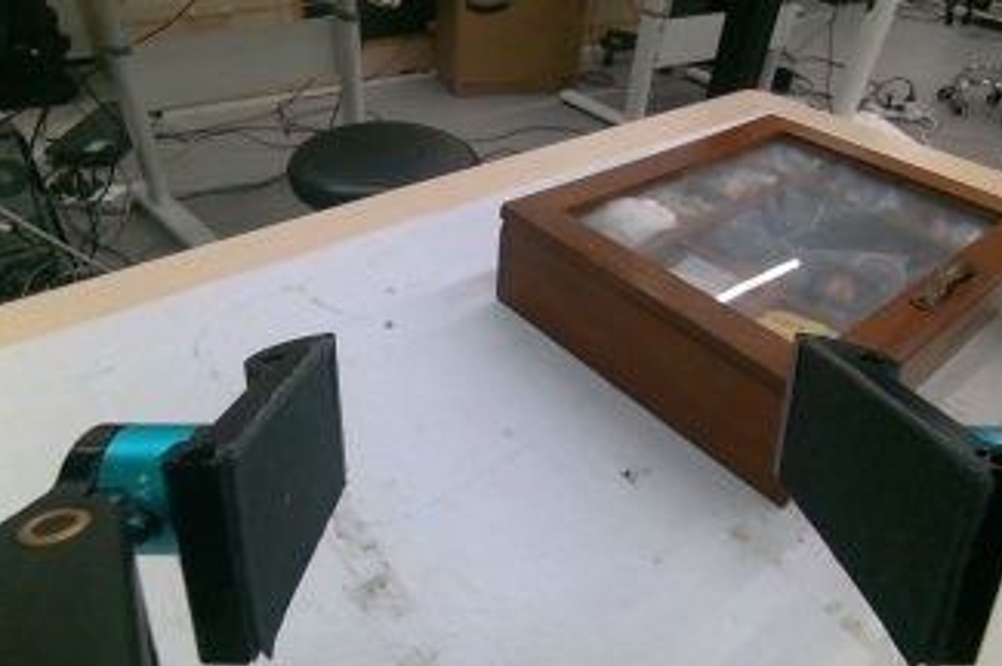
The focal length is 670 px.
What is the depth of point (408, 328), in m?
0.365
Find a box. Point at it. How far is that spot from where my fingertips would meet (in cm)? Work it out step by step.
Where the fingertips would meet: pixel (564, 407), depth: about 11.2 cm
Box: pixel (510, 41), depth: about 249.9 cm
Ahead = object depth - fingertip depth = 249.9 - 11.2 = 238.7 cm
Right of the fingertips: about 2.7 cm
Down from the fingertips: about -123.0 cm
Distance = sqrt(ahead^2 + right^2 + down^2) = sqrt(238.7^2 + 2.7^2 + (-123.0)^2) = 268.5 cm
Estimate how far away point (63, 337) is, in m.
0.342
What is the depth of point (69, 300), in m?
0.385
